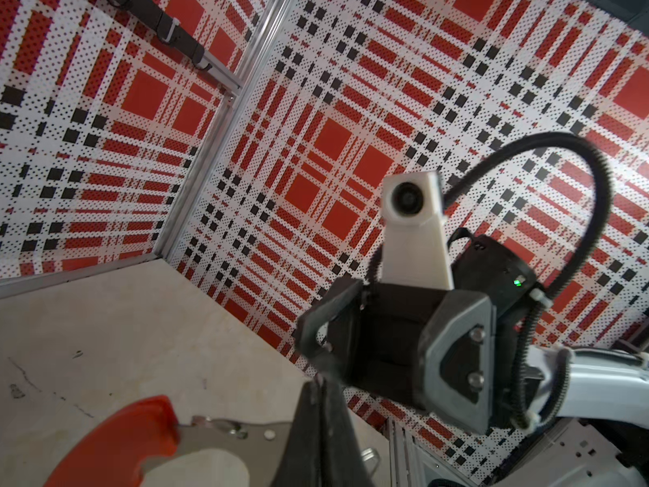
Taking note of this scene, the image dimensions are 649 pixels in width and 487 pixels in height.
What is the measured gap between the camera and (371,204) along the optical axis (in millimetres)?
652

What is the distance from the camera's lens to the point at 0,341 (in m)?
0.362

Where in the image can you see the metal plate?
[230, 438]

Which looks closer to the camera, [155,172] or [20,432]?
[20,432]

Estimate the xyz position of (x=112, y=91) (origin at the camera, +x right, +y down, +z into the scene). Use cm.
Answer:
(-34.1, -22.8, 43.4)

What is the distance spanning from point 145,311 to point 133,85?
38.6cm

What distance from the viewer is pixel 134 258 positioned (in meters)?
0.675

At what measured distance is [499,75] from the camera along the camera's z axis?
57.0 cm

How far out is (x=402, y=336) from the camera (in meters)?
0.181

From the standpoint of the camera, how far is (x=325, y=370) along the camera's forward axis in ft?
0.466

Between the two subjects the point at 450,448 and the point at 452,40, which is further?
the point at 450,448

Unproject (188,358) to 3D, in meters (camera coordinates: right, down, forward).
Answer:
(-0.253, 0.199, 0.507)

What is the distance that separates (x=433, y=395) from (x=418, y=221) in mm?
105

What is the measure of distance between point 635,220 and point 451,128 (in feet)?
1.319

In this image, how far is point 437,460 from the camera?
684mm

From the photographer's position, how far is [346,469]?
0.198ft

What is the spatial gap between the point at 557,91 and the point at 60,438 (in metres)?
0.955

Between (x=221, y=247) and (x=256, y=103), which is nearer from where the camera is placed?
(x=256, y=103)
